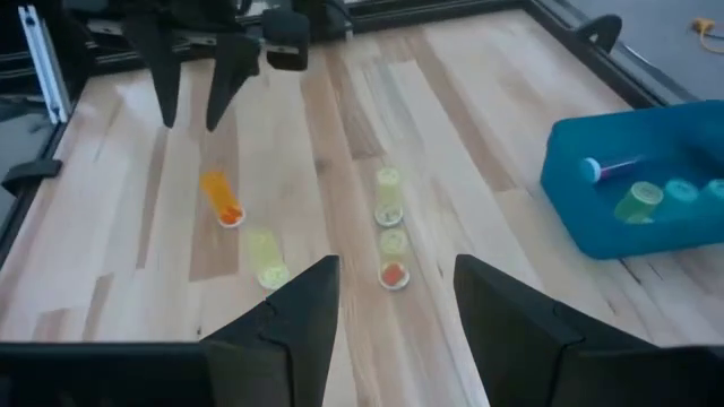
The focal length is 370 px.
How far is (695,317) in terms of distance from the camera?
29.4 cm

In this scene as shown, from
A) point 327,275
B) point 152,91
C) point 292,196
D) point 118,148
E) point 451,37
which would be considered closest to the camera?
point 327,275

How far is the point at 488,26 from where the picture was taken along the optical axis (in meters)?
0.59

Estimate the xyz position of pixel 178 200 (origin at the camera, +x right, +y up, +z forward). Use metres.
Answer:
(-0.201, 0.005, 0.398)

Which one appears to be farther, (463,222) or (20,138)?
(20,138)

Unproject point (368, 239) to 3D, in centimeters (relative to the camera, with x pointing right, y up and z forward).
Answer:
(0.5, -3.3, 35.6)

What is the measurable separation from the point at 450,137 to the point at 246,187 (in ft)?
0.80

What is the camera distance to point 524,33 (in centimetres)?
57.7

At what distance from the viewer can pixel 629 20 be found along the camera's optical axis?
2188 millimetres

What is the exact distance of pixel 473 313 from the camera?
9.2cm

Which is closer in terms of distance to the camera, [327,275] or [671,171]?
[327,275]

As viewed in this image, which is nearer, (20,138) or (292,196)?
(292,196)

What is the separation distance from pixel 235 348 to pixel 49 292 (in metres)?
0.41

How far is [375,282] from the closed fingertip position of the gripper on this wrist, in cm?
22.5

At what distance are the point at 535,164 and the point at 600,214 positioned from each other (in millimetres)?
123

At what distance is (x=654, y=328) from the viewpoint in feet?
0.95

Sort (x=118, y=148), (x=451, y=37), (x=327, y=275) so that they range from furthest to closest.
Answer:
1. (x=451, y=37)
2. (x=118, y=148)
3. (x=327, y=275)

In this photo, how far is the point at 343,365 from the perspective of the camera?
0.28 meters

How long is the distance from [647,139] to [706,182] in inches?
2.79

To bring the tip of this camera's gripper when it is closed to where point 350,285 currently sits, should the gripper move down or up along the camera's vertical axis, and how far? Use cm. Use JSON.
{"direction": "down", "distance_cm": 5.3}

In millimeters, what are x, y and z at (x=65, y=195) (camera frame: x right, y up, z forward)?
(-337, 12, 411)

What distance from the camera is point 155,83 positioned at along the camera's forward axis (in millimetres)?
291

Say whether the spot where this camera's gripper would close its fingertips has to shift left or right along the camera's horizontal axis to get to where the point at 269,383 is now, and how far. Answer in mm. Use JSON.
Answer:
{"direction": "left", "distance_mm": 24}

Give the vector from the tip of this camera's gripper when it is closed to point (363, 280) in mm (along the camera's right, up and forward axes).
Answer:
(-10, -49, 220)

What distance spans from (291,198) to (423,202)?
13.9cm

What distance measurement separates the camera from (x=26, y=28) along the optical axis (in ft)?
1.58

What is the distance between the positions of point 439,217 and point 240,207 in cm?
20.7
